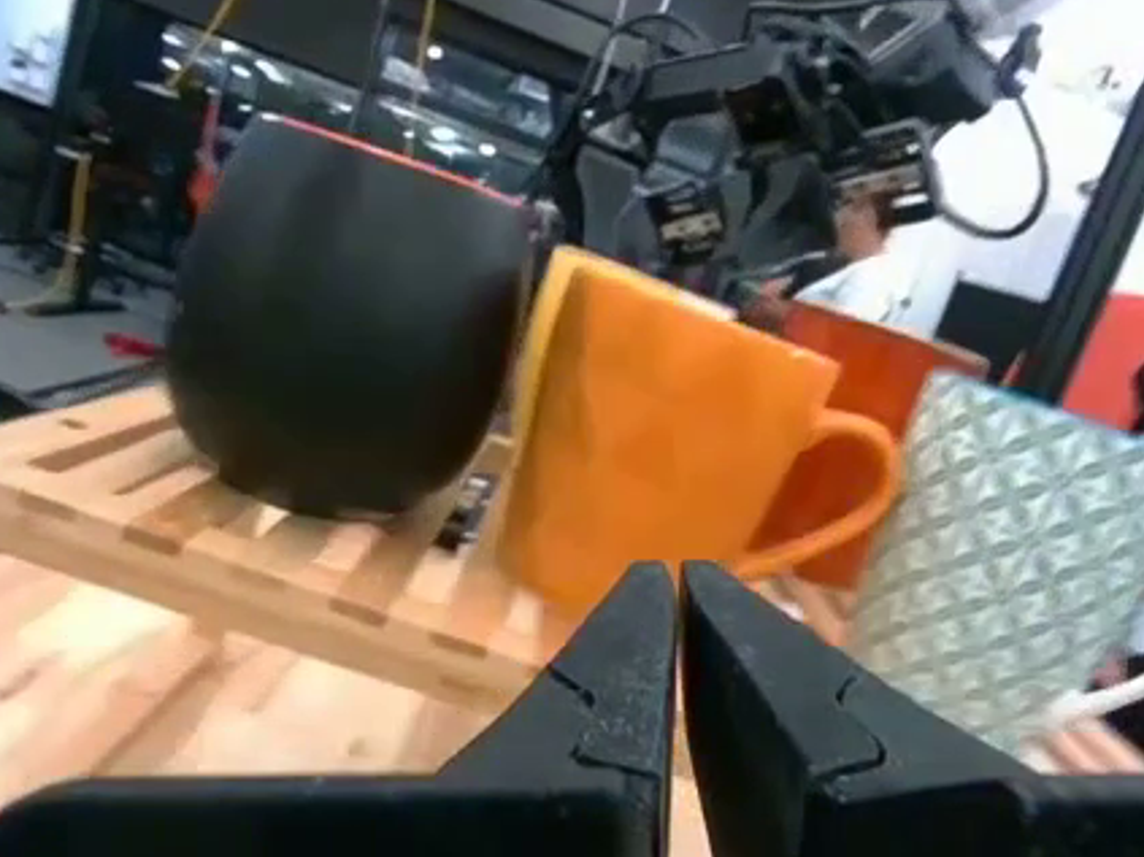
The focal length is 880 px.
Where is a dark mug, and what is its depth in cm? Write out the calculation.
Position in the image: (344, 306)
Endpoints: (279, 506), (398, 156)
Size in pixels = √((398 − 279)² + (506 − 156)²) = 370 px
Actual size ≈ 10.8 cm
Distance from the camera = focal length × actual size / size in pixels = 880 × 10.8 / 370 = 25.7 cm
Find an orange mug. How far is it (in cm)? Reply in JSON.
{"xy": [666, 442], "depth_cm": 24.7}
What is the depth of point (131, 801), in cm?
3.4
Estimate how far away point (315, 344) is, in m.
0.239
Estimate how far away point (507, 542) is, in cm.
28.2
